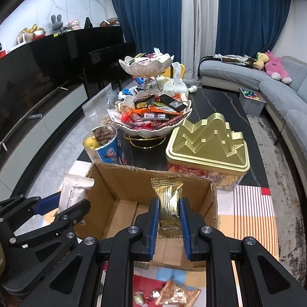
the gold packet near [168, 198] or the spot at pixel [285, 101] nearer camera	gold packet near [168, 198]
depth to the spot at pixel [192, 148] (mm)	318
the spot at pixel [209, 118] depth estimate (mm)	298
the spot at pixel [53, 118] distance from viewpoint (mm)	1104
